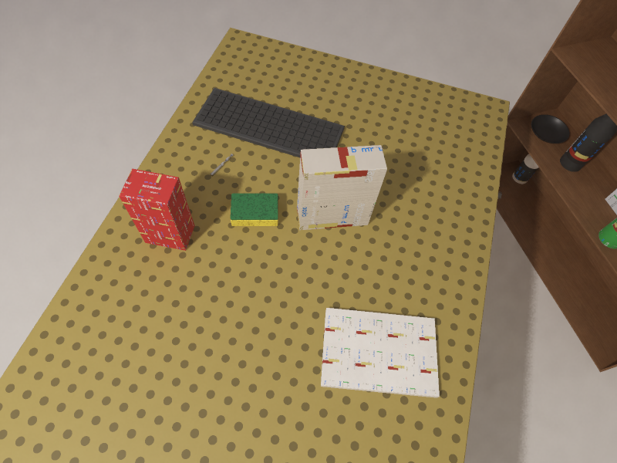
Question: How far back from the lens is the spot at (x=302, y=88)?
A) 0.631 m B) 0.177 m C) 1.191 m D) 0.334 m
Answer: C)

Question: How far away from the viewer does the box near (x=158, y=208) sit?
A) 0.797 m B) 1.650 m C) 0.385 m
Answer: A)

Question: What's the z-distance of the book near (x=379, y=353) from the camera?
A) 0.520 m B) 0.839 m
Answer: B)

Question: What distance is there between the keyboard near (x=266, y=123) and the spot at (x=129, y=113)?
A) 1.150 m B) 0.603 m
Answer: A)

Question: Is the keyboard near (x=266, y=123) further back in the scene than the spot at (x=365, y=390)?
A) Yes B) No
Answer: A)

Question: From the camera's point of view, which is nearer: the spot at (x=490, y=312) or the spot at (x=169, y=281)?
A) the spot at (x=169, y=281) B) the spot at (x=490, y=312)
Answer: A)

